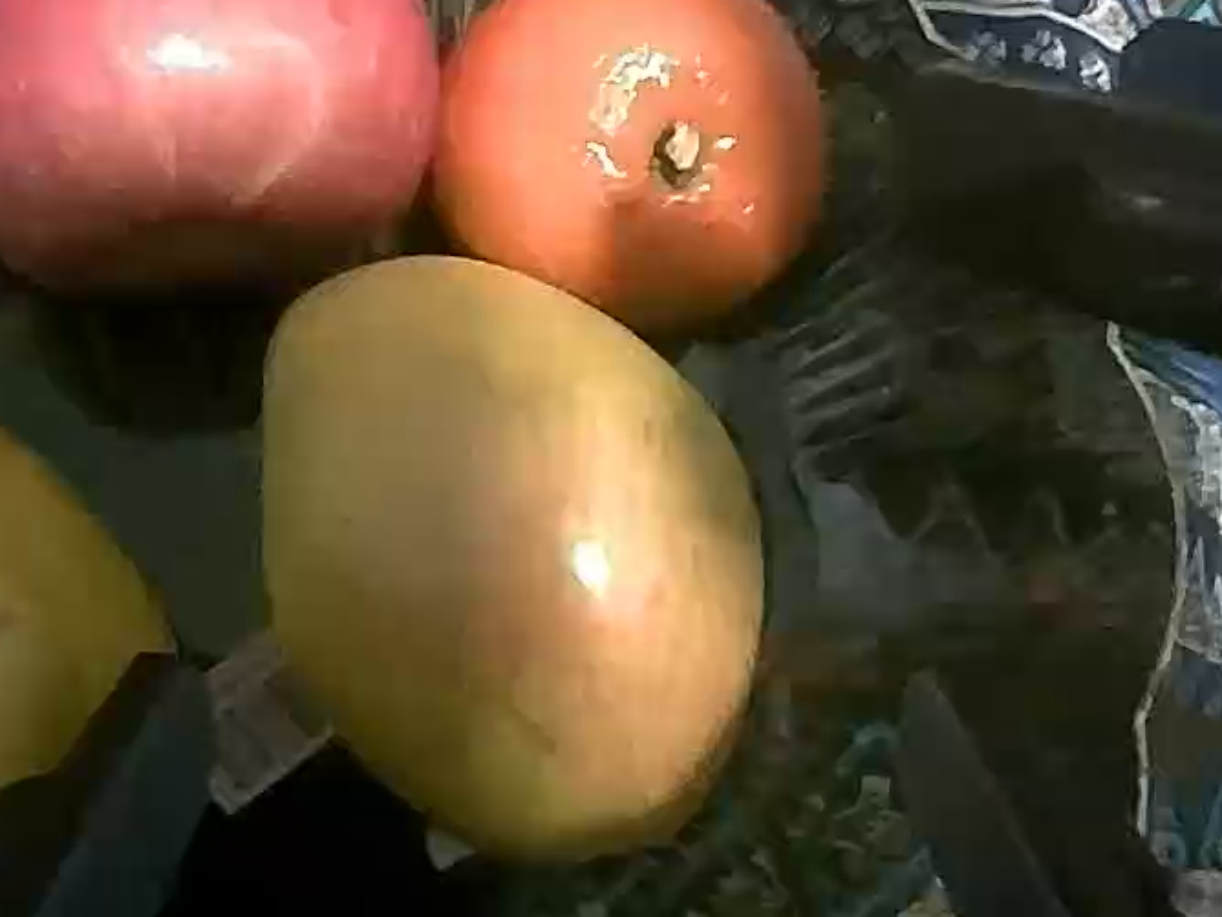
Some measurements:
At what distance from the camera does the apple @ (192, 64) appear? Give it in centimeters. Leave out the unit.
12.9
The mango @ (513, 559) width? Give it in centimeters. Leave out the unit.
6.3
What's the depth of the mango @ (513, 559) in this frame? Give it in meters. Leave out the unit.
0.123
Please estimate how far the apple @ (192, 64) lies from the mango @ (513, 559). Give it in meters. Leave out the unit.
0.071
